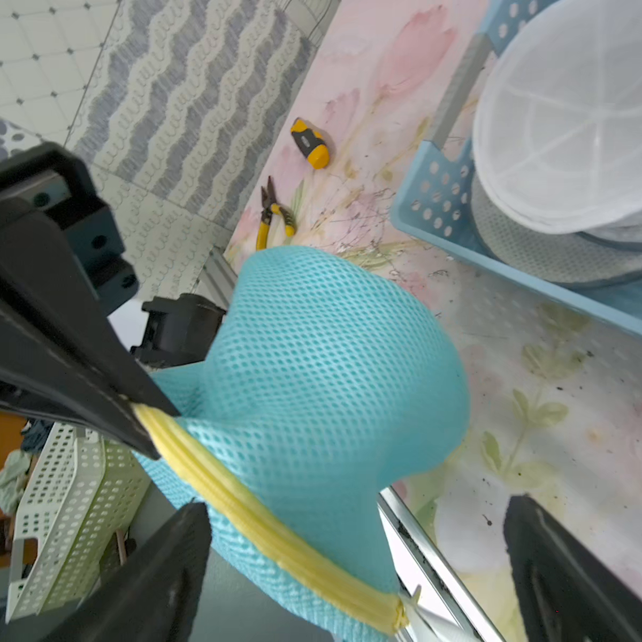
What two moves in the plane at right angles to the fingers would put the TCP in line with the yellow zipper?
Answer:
Right by 0.7 cm, then down by 5.0 cm
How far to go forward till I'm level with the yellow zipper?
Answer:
Roughly 0.5 cm
